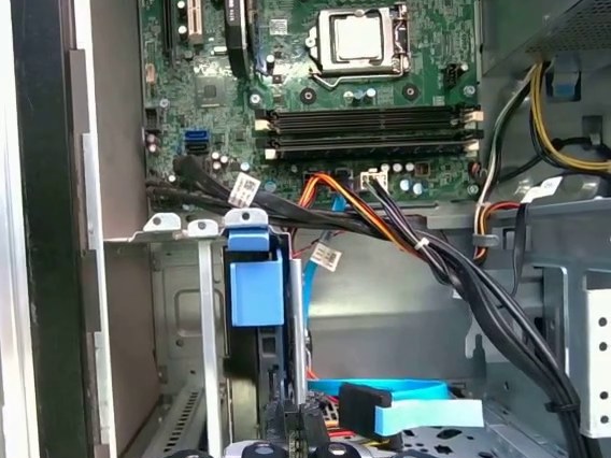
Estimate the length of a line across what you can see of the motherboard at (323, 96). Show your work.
Real span ≈ 24.3 cm
Opposite edges: (144, 96), (477, 96)
Span in the image = 477 - 144 = 333 px
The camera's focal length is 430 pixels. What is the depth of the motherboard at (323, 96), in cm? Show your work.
Distance from the camera = focal length * real span / span in the image = 430 * 24.3 / 333 = 31.4 cm
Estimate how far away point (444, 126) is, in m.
0.304
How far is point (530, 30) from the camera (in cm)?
26.1
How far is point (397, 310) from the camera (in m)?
0.333
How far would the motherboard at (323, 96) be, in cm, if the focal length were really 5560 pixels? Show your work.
Distance from the camera = focal length * real span / span in the image = 5560 * 24.3 / 333 = 405.7 cm
